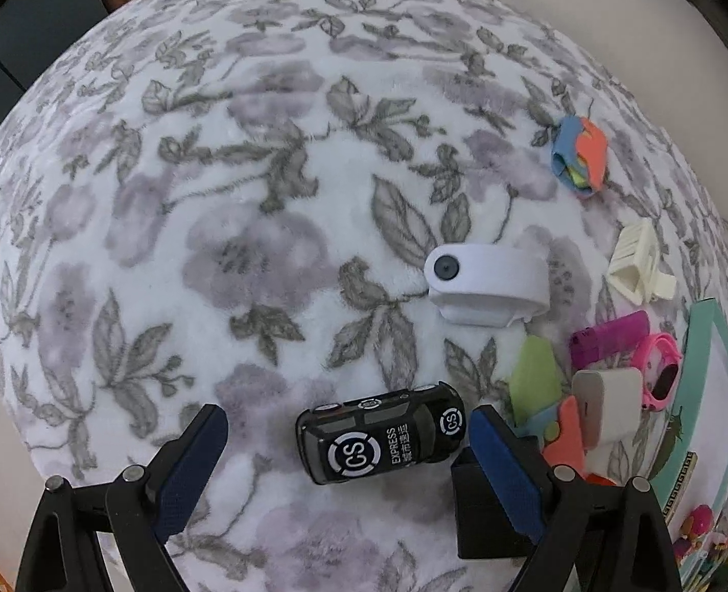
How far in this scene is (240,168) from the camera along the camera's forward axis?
0.501 feet

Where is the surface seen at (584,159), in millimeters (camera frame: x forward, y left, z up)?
(158, -149, 94)

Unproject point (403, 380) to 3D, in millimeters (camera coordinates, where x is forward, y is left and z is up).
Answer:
(137, -18, -38)

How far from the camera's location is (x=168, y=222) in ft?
0.47

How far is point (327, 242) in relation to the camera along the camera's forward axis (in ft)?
0.48

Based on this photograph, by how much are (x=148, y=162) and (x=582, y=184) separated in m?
0.28

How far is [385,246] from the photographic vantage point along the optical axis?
0.15 metres

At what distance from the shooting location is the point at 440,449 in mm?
116

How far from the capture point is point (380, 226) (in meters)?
0.15

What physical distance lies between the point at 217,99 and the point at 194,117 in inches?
0.78

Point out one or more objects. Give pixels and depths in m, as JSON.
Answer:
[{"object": "black toy car", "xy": [380, 440], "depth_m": 0.106}, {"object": "black block", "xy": [480, 506], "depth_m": 0.103}]

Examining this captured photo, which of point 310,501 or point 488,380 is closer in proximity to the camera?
point 310,501

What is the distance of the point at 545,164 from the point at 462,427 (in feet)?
0.58

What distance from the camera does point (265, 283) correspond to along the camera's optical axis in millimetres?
141

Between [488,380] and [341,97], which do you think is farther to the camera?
[341,97]

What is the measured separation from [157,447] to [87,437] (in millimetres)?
55

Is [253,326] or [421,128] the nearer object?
[253,326]

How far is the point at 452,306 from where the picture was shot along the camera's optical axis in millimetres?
139
